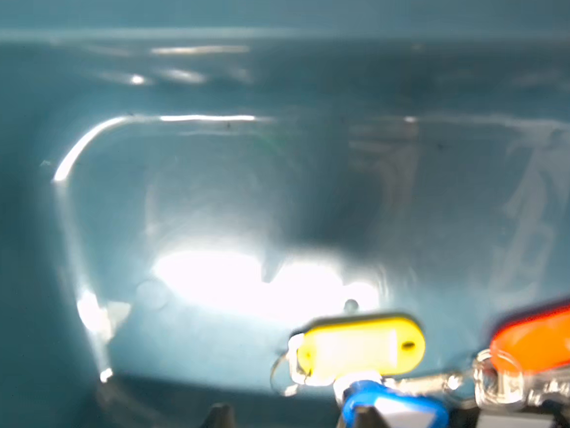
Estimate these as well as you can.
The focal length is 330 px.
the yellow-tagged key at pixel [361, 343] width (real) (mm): 25
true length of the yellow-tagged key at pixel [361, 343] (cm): 5.6
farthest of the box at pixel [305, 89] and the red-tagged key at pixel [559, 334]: red-tagged key
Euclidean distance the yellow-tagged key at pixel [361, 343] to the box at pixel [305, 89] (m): 0.090
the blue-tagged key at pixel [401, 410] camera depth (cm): 14.0
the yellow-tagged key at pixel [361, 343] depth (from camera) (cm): 13.1
